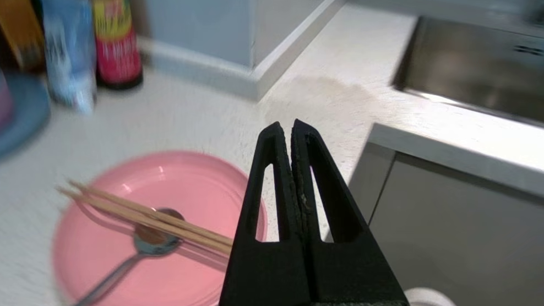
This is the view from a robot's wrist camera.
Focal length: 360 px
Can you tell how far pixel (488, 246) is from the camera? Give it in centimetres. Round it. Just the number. 60
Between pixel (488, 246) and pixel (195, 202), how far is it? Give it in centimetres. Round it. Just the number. 50
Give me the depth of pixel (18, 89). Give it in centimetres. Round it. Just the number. 47
